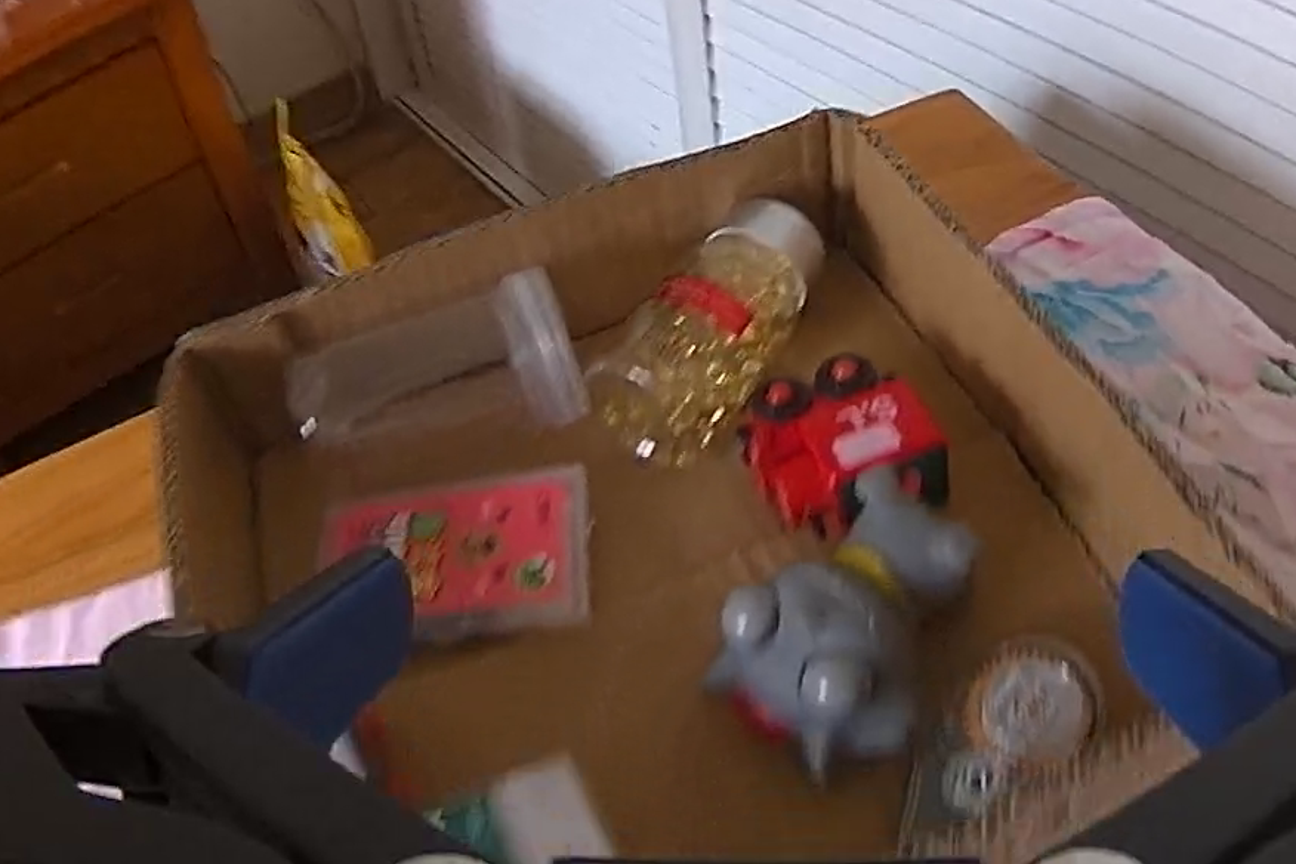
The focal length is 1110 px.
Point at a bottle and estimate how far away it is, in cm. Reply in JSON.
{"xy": [700, 342], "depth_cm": 34.0}
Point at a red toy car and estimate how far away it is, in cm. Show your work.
Location: (855, 416)
Opposite edges: (749, 466), (931, 420)
Apparent size = √((931 - 749)² + (466 - 420)²) = 188 px
Actual size ≈ 5.4 cm
Depth = focal length × actual size / apparent size = 1110 × 5.4 / 188 = 31.9 cm
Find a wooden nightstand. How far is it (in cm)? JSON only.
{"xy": [51, 203], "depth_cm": 93.0}
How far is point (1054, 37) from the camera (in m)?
0.573
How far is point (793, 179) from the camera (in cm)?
40.0
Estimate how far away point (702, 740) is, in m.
0.280
